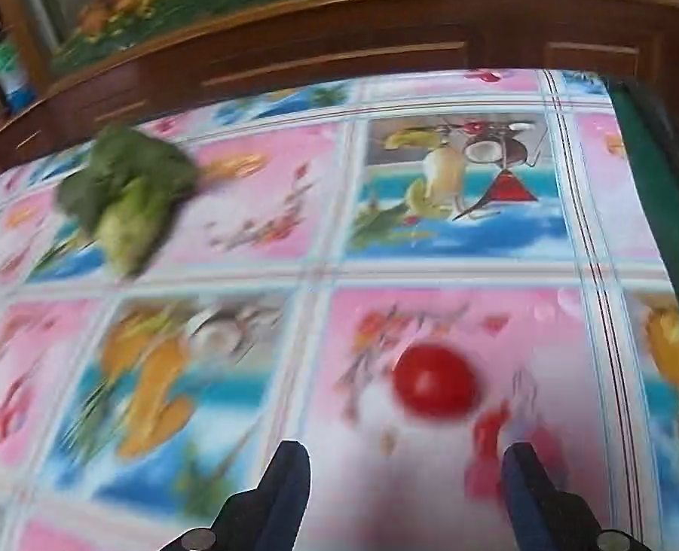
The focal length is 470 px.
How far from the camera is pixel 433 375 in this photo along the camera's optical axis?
15.9cm

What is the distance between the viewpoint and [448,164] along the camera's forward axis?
0.279 metres

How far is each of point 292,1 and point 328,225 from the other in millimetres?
899

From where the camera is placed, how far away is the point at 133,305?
0.265 meters

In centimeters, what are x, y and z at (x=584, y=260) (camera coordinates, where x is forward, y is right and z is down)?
(21.1, 12.2, -1.0)

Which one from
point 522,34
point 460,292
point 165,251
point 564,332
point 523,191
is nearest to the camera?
point 564,332

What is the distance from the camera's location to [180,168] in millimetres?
285

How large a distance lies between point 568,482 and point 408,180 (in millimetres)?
198

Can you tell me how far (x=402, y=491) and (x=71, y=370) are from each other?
20.3 centimetres

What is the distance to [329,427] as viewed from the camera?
0.590 ft

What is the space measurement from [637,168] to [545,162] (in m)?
0.065

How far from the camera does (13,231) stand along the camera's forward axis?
40.1 centimetres

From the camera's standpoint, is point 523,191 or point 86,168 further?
point 86,168

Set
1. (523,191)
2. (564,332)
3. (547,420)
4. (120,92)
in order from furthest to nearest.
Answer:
1. (120,92)
2. (523,191)
3. (564,332)
4. (547,420)

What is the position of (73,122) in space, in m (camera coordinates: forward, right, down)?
(1.218, -0.833, -0.493)

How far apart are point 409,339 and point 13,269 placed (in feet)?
1.208

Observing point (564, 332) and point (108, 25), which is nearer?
point (564, 332)

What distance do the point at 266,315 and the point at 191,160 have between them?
0.395 feet

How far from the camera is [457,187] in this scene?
0.268 metres

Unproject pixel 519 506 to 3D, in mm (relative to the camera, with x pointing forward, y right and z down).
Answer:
(88, 39, 51)

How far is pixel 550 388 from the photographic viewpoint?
168 mm

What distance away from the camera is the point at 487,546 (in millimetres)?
132

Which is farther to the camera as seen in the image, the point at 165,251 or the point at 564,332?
the point at 165,251
